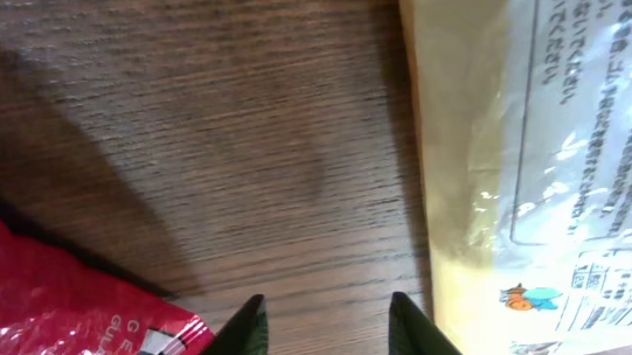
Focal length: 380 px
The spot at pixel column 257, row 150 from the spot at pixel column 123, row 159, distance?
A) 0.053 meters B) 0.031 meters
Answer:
B)
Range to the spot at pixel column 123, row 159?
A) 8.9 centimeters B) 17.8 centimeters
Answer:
A)
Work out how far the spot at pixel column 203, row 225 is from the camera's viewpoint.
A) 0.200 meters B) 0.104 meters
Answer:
B)
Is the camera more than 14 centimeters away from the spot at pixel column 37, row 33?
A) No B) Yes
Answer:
A)
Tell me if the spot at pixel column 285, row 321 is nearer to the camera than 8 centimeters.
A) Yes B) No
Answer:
B)
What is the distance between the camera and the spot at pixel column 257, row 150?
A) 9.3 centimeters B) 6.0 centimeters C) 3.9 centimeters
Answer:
A)
